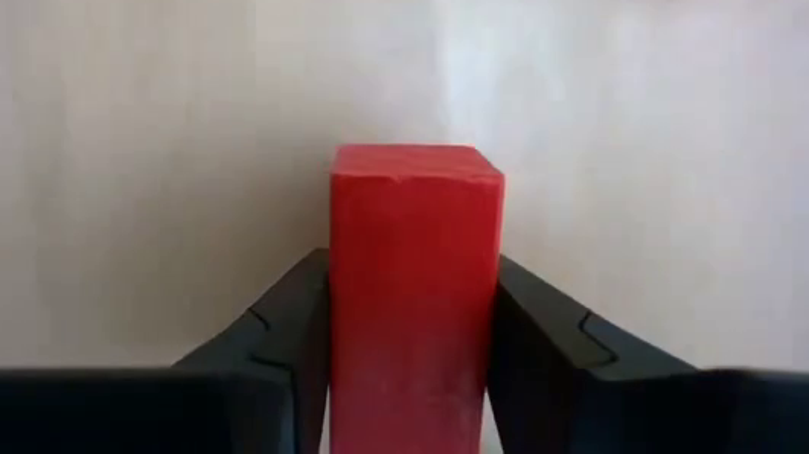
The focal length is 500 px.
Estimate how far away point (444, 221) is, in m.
0.080
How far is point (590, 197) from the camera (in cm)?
12.9
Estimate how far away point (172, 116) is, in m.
0.123
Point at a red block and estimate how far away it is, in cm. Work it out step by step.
Pixel: (416, 194)
Opposite edges: (330, 298), (492, 301)
Apparent span = sqrt((492 - 330)^2 + (301 - 298)^2) = 162 px
True span: about 2.7 cm
Depth = focal length * true span / apparent span = 500 * 2.7 / 162 = 8.3 cm
